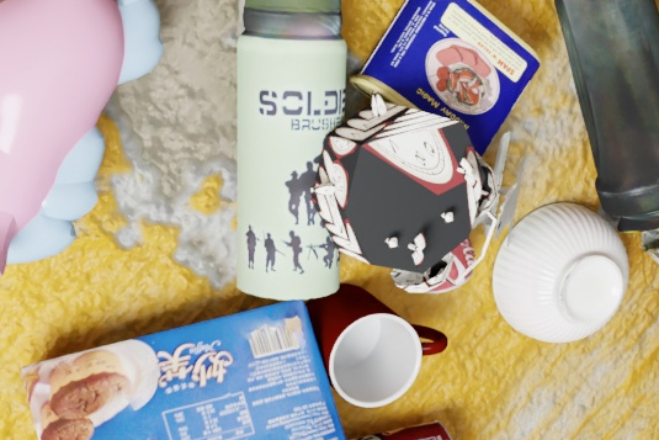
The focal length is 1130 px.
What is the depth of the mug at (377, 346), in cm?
86.3
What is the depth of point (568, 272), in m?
0.892
